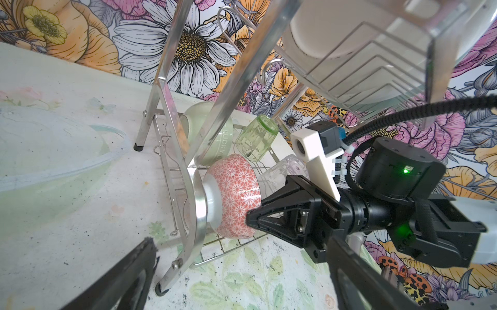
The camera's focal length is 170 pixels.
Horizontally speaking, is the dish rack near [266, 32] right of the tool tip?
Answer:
Yes.
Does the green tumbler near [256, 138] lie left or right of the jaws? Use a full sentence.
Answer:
To line up with the green tumbler near [256, 138], the gripper must shift right.
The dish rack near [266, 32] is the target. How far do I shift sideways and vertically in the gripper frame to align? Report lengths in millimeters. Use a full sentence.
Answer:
The in-plane displacement from the gripper axis to the dish rack near [266, 32] amounts to 17 mm right and 100 mm up.
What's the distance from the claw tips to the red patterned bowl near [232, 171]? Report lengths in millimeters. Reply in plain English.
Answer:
Straight-line range from the fingertips to the red patterned bowl near [232, 171]: 132 mm.
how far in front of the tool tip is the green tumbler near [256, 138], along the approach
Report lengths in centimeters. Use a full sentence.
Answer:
Measured along the approach axis, the fingertips are short of the green tumbler near [256, 138] by 32.1 cm.
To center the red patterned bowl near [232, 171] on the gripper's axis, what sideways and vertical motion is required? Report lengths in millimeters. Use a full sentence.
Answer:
In gripper coordinates, pointing the fingers straight at the red patterned bowl near [232, 171] calls for a shift of 11 mm left and 36 mm down.
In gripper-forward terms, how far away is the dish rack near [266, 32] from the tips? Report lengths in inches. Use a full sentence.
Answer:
The axial distance from the jaws to the dish rack near [266, 32] is 2.6 in.
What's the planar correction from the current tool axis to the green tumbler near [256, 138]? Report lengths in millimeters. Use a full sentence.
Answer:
The in-plane displacement from the gripper axis to the green tumbler near [256, 138] amounts to 38 mm right and 76 mm down.
